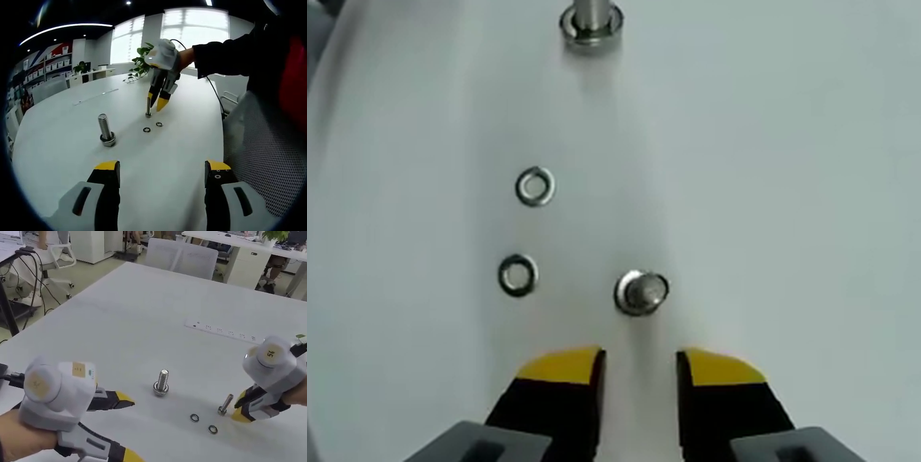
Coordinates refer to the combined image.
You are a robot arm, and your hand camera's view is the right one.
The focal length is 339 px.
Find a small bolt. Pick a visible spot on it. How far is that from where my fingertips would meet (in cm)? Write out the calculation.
Where the fingertips would meet: at (636, 359), depth ≈ 12.5 cm
Small bolt: at (642, 291), depth ≈ 14.6 cm
Forward = object depth − fingertip depth = 14.6 − 12.5 = 2.1 cm
Right of the fingertips ≈ 0.3 cm
Down from the fingertips ≈ -2.3 cm
Distance = √(forward² + right² + down²) = √(2.1² + 0.3² + (-2.3)²) = 3.1 cm
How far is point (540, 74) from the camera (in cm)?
17.8
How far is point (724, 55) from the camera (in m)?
0.19
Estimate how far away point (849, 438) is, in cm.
12.3
